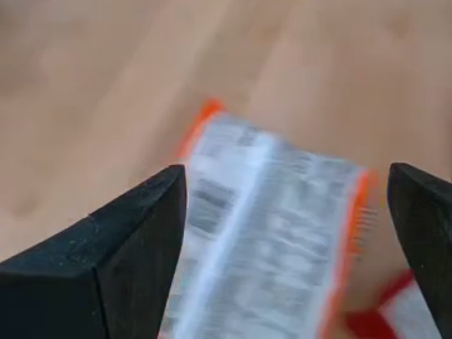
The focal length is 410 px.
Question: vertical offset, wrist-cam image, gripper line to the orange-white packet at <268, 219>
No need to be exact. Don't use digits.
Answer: Down seven centimetres.

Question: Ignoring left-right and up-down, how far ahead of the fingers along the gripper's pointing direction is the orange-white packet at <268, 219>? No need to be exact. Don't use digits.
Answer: Eight centimetres.

